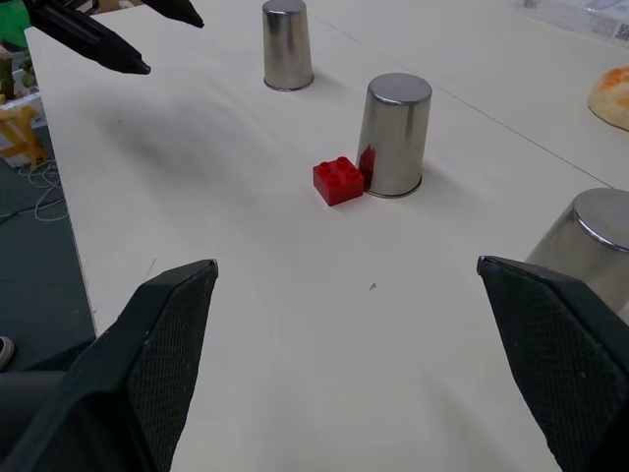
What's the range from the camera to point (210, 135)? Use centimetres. About 37.5 centimetres.
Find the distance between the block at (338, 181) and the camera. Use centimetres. Roughly 29.8 centimetres.
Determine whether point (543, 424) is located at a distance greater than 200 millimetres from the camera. no
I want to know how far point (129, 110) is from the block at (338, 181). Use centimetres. Around 25.6 centimetres, point to point.
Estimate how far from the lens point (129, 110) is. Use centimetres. Looks like 40.7 centimetres.
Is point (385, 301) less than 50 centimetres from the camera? yes
